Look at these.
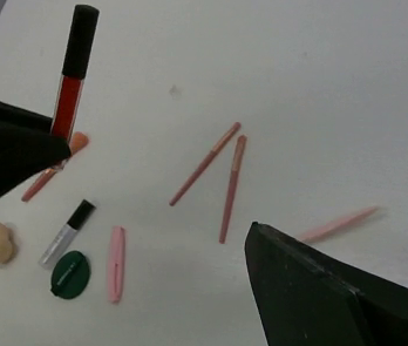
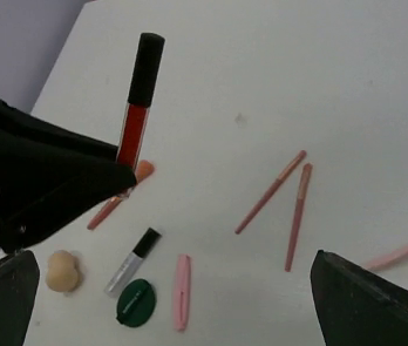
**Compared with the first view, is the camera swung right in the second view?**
no

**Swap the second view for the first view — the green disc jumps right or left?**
left

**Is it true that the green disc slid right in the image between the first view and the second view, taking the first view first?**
yes

